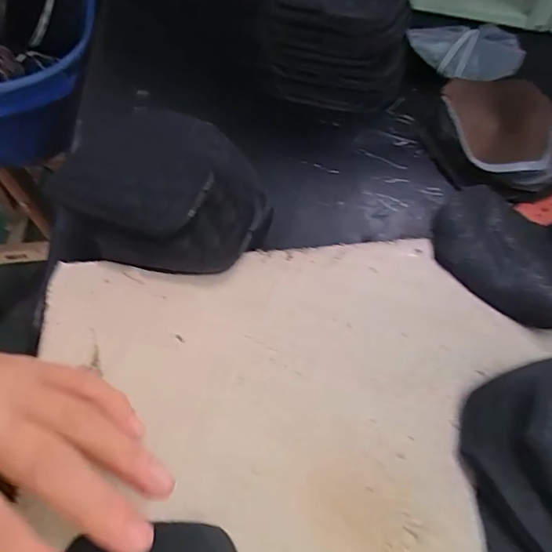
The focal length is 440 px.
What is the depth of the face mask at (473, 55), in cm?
41.5
